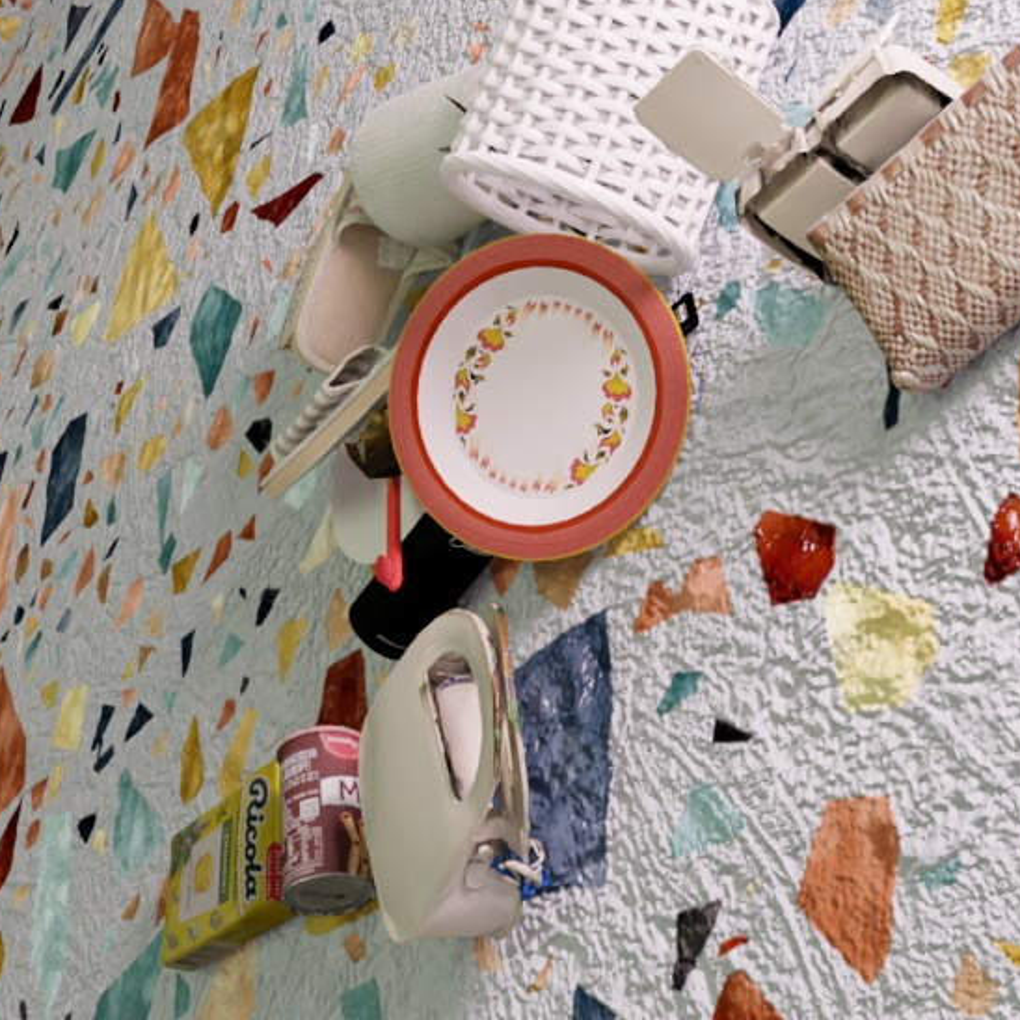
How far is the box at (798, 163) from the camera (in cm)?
102.8
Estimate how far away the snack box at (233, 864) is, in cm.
138.3
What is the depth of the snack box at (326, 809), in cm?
127.1
